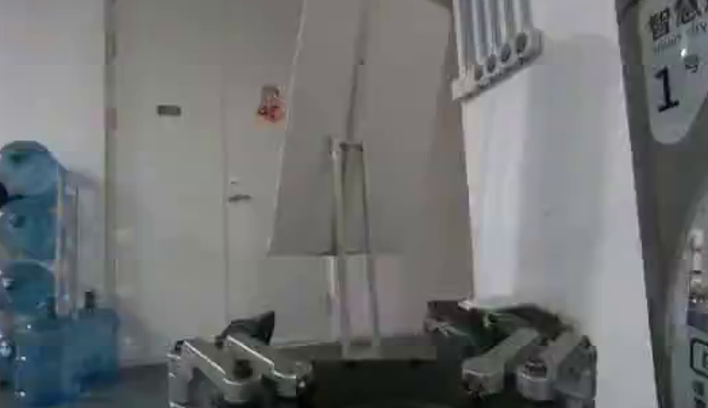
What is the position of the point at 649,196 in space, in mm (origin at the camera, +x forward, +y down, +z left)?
(395, -7, -263)

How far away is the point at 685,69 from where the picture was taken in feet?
1.171

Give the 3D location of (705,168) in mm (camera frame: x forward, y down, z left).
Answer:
(342, -28, -272)

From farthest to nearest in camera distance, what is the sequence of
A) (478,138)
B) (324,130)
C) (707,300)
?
1. (478,138)
2. (324,130)
3. (707,300)

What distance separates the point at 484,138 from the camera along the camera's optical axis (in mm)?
1729

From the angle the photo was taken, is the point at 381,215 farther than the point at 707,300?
Yes

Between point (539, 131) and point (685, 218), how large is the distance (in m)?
1.231

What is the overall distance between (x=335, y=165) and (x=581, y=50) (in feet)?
2.794

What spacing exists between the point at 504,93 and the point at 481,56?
20.2cm

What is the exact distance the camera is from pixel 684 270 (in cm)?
35.9

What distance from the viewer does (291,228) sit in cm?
122.4

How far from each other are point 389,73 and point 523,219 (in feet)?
2.266

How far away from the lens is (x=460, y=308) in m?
1.499

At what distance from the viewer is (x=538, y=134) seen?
4.968 ft

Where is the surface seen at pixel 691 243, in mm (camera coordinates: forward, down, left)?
(354, 32, -270)

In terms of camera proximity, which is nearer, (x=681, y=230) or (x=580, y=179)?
(x=681, y=230)

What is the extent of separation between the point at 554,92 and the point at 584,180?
0.310 metres

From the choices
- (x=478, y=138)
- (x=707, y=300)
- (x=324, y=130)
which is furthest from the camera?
(x=478, y=138)

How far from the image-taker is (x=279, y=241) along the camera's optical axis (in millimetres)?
1218

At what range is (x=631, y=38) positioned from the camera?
1.339ft

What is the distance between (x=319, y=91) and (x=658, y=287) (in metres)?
0.987

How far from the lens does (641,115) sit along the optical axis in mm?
401

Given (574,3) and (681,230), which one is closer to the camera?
(681,230)
